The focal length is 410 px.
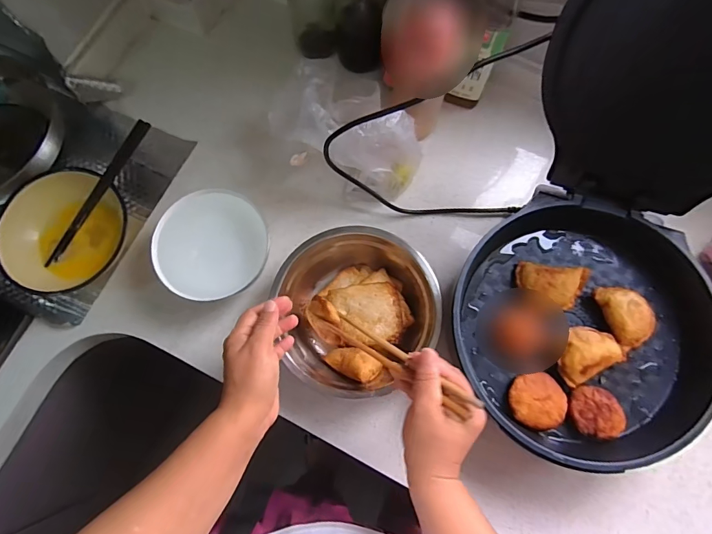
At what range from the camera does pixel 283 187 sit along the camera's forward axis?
632 millimetres

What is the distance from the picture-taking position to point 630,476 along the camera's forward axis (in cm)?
53.0

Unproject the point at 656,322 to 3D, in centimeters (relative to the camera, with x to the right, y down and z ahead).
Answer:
(37.8, 7.0, 52.8)

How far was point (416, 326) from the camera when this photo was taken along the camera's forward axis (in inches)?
21.65

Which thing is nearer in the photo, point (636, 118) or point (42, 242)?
point (636, 118)

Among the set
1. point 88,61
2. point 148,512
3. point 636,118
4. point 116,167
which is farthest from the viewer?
point 88,61

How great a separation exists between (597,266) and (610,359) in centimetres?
12.7

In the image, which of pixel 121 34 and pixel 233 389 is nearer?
pixel 233 389

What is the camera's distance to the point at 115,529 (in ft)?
0.990

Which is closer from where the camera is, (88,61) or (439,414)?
(439,414)

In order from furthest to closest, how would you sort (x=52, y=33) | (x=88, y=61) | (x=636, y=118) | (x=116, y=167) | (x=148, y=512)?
(x=88, y=61) > (x=52, y=33) > (x=116, y=167) > (x=636, y=118) > (x=148, y=512)

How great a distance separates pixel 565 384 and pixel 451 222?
0.855 ft

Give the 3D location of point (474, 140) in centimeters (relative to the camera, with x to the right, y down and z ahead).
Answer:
(19.3, -20.5, 67.4)

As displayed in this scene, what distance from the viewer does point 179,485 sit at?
0.327m

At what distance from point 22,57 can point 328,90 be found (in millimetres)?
552

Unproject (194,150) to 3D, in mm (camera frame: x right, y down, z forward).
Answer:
(-256, -185, 639)

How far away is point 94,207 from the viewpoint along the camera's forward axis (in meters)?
0.560

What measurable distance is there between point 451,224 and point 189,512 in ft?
1.566

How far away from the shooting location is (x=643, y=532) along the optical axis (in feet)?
1.694

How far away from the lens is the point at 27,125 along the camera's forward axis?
66.0 centimetres

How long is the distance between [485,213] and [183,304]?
0.459m

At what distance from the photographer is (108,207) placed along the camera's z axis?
0.570 meters

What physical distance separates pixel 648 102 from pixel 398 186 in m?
0.298
